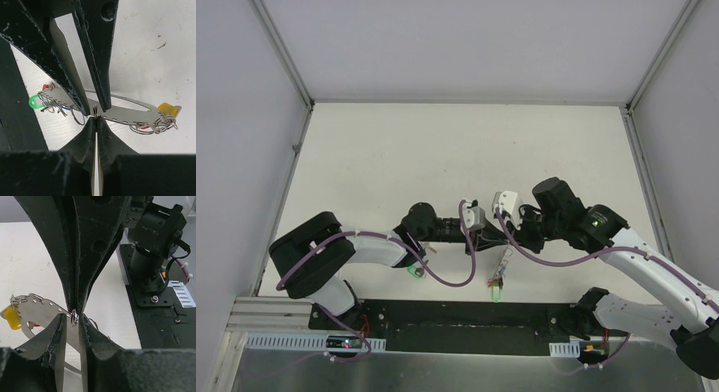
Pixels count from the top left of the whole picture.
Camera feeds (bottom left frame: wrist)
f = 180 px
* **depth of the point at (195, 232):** 538 mm
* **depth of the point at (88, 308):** 335 mm
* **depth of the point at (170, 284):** 397 mm
